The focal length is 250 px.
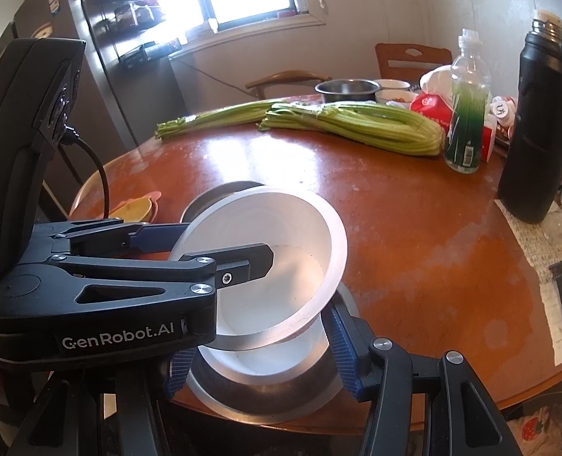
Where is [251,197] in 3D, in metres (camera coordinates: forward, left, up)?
(0.168, 0.019, 0.020)

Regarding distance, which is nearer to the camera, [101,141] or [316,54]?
[101,141]

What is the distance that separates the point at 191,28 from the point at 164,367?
63.91 inches

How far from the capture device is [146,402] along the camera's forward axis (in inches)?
1.93

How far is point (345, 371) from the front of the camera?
0.078 metres

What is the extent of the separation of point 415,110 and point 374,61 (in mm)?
1036

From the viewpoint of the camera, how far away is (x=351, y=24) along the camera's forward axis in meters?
0.993

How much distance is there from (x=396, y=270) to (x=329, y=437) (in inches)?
6.92

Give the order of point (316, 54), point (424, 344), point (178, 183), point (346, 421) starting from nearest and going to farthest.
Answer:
point (346, 421)
point (424, 344)
point (178, 183)
point (316, 54)

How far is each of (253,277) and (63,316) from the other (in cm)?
9.6

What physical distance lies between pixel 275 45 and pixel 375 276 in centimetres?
137.6

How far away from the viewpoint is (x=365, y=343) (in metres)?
0.080

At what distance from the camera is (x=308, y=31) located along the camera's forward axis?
3.469ft

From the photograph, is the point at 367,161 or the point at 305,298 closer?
the point at 305,298

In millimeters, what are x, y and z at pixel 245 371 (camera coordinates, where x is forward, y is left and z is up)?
(149, 23, -96)

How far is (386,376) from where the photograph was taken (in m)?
0.062

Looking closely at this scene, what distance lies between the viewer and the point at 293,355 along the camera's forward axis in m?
0.156

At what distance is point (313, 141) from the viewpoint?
18.82 inches

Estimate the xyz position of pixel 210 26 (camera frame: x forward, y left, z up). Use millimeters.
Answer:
(1055, 375, 1146)

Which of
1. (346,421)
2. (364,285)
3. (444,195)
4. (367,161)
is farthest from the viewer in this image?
(367,161)

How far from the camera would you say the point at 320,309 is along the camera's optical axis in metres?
0.103

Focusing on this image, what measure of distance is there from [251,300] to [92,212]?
0.507m

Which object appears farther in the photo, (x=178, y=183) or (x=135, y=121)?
(x=135, y=121)
